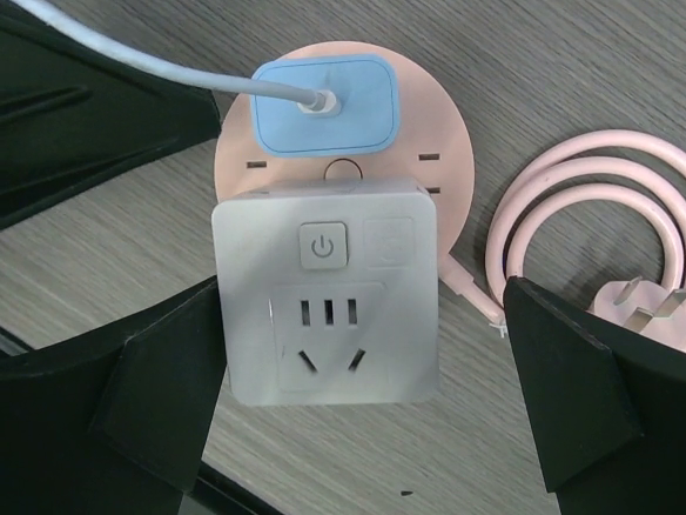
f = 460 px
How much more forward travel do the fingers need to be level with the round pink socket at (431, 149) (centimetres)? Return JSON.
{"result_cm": 5.3}

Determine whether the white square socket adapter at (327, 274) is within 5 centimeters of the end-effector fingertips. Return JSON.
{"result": true}

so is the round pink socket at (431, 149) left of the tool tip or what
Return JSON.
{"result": false}

